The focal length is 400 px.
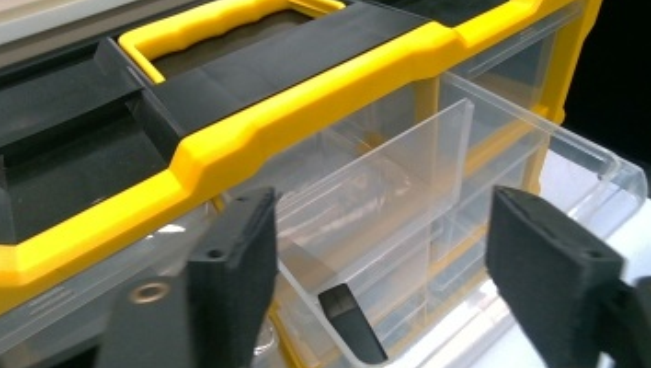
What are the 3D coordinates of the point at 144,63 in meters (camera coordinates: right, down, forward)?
(-0.087, -0.058, 0.197)

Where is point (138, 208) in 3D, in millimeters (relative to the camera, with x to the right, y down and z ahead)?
(-60, 8, 132)

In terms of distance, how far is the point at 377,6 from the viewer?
0.208 meters

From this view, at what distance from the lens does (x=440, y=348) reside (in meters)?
0.098

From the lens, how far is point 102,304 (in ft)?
0.480

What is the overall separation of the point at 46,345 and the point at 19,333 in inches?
0.96

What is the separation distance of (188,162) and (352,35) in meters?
0.097

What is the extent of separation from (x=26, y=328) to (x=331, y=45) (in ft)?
0.503

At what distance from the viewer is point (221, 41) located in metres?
0.243

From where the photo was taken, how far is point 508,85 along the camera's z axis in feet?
0.844

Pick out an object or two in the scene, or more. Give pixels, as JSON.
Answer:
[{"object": "clear drawer", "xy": [429, 201]}]

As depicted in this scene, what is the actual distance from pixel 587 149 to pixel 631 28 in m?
1.183

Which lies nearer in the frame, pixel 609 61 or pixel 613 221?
pixel 613 221

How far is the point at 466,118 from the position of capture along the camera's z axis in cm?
18.8

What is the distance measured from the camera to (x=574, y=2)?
22.7cm

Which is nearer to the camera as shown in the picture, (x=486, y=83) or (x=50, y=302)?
(x=50, y=302)

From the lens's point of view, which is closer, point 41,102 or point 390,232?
point 41,102

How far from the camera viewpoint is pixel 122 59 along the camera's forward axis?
20.4 centimetres
